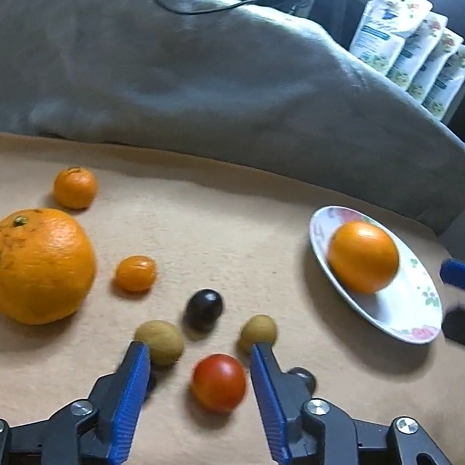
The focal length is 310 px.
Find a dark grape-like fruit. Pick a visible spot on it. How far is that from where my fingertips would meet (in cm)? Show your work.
Where the fingertips would meet: at (199, 350), depth: about 13.1 cm
Dark grape-like fruit: at (204, 309), depth: about 18.8 cm
Ahead = object depth - fingertip depth = 18.8 - 13.1 = 5.7 cm
Right of the fingertips: about 0.3 cm
Down from the fingertips: about -1.1 cm
Total distance = sqrt(ahead^2 + right^2 + down^2) = sqrt(5.7^2 + 0.3^2 + (-1.1)^2) = 5.8 cm
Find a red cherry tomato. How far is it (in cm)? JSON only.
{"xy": [219, 382], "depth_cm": 15.1}
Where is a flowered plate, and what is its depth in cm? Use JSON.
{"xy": [413, 311], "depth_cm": 26.4}
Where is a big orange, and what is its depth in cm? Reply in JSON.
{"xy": [37, 265], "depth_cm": 13.8}
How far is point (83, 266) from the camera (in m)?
0.158
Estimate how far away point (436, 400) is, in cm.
20.8
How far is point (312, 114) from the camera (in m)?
0.275
